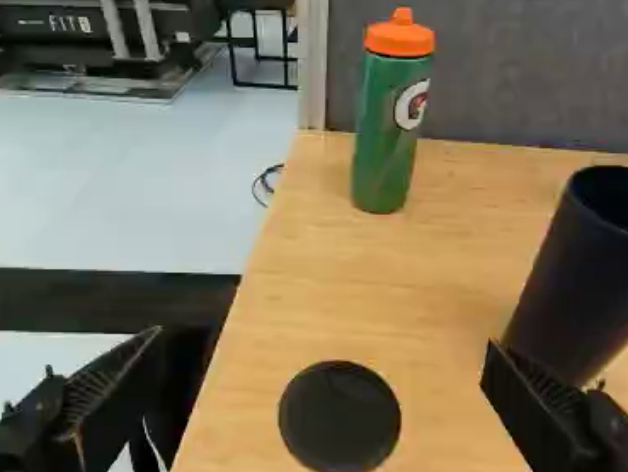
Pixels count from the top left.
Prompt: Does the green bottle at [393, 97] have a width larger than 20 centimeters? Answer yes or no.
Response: No

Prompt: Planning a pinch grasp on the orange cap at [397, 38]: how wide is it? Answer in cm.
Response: Approximately 6.5 centimeters

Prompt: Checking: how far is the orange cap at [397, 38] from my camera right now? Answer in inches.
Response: Approximately 15.3 inches

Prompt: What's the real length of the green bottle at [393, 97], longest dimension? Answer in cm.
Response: Approximately 22.1 centimeters

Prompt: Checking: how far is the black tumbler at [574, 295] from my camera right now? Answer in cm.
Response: Approximately 26.6 centimeters

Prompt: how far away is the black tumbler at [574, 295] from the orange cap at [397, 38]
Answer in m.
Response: Approximately 0.281 meters

